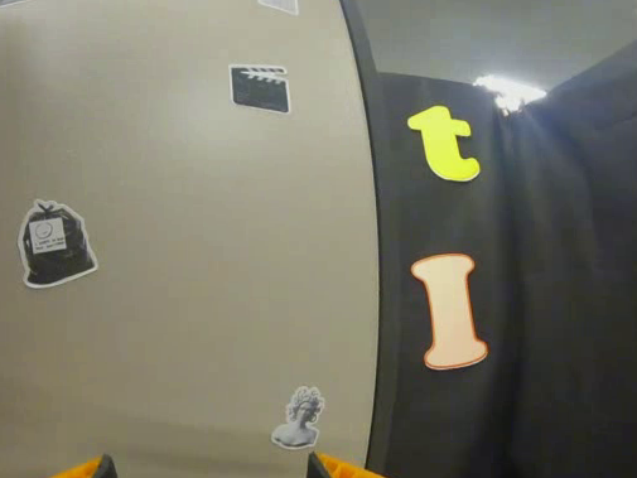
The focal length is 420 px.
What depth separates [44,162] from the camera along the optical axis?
16.7 cm

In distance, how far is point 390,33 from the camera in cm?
130.3

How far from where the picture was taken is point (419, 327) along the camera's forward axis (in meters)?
0.861

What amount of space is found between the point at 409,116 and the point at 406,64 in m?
0.276

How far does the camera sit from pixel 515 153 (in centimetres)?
109.6

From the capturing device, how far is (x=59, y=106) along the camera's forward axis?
0.582ft

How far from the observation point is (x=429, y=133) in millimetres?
1106

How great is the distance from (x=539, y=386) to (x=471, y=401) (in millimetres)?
184

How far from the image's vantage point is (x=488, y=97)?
1.218 m

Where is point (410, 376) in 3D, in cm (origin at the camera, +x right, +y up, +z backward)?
(21.2, -32.2, -81.0)

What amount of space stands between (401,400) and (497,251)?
1.588 ft

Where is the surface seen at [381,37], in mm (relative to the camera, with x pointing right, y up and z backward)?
(276, 817, -1281)

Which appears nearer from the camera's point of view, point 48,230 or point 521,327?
point 48,230

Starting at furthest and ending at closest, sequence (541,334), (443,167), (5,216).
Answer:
(443,167), (541,334), (5,216)

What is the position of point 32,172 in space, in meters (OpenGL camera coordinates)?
(-0.139, 0.043, -0.162)

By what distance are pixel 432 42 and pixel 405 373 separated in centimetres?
129.1

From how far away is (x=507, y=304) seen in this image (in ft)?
3.013

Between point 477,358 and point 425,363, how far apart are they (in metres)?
0.139

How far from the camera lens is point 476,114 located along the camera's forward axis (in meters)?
1.171

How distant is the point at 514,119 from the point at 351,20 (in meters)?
0.998

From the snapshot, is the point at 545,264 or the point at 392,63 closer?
the point at 545,264

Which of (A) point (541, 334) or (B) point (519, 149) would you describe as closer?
(A) point (541, 334)

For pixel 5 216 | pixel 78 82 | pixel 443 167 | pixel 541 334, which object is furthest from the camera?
pixel 443 167
